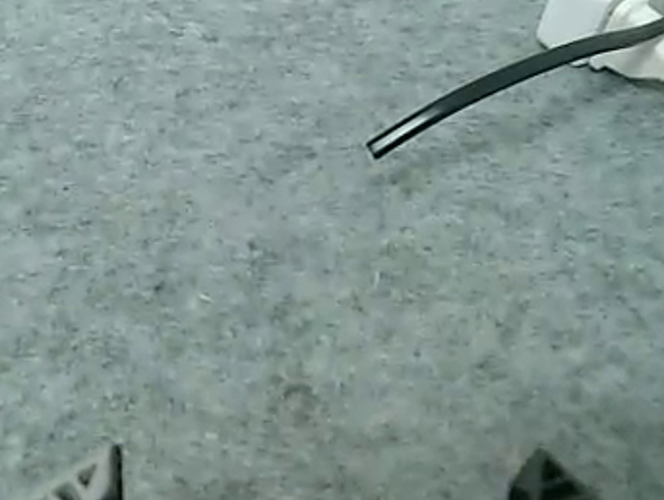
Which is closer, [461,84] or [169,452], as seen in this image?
[169,452]

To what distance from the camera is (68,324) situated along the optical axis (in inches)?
8.77

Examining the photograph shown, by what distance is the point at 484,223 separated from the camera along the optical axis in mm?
259

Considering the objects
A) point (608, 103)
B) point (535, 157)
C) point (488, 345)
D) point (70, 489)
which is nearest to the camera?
point (70, 489)

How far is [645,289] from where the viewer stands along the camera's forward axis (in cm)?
24.4

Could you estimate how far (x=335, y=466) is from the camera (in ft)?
0.649

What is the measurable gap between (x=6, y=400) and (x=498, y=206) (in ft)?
0.490

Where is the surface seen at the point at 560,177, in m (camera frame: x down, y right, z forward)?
(-0.021, 0.067, 0.276)

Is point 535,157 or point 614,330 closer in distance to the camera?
point 614,330

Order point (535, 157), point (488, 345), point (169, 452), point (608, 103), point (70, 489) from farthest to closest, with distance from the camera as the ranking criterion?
point (608, 103) → point (535, 157) → point (488, 345) → point (169, 452) → point (70, 489)

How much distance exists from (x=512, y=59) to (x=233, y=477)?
0.192m

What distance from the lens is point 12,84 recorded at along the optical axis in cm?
30.0

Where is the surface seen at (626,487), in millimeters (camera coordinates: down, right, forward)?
(52, 64, 199)

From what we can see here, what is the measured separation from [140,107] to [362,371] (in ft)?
0.427

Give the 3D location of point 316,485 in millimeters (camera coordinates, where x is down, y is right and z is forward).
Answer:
(53, -3, 194)

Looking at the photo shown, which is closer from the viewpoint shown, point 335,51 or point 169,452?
point 169,452

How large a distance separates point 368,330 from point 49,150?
122 mm

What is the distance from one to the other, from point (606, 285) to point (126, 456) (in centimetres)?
13.4

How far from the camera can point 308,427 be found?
205mm

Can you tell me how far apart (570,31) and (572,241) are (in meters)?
0.090

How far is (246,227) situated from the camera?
0.254 meters

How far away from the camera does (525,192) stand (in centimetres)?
27.0

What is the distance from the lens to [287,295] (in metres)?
0.235
